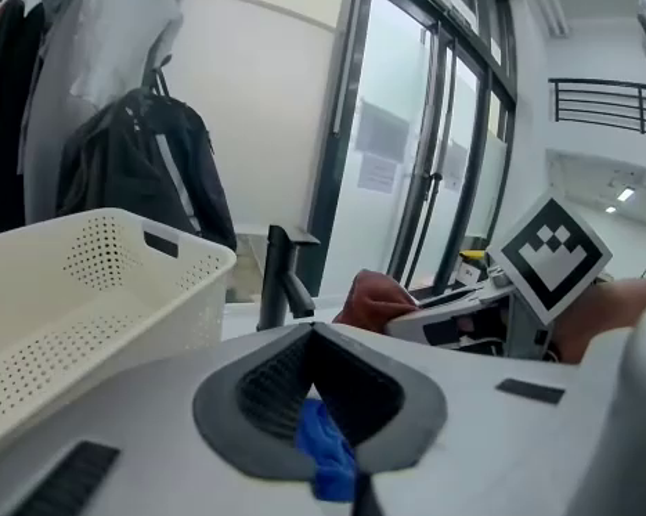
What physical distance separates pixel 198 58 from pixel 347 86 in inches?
30.04

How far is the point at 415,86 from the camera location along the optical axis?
109.8 centimetres

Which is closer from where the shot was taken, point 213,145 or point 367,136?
point 213,145

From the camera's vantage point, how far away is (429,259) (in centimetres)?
192.2

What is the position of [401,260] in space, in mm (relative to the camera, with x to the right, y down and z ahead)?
(634, 32, 1650)

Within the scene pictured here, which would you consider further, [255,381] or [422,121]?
[422,121]

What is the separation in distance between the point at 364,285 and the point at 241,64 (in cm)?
110.8

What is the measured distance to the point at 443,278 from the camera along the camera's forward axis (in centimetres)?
213.0

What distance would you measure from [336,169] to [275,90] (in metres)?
0.527

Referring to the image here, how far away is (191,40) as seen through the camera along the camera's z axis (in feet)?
1.704

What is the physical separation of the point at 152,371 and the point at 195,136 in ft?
1.849

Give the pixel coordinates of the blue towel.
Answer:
(328, 453)

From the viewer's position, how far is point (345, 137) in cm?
102.1

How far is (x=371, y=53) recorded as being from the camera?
876mm

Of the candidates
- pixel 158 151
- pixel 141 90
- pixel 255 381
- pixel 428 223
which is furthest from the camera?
pixel 428 223

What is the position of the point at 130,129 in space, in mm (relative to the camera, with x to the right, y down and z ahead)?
(-357, -225, 248)

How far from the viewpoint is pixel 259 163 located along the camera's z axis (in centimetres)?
93.2

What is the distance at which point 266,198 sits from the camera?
102.9 cm
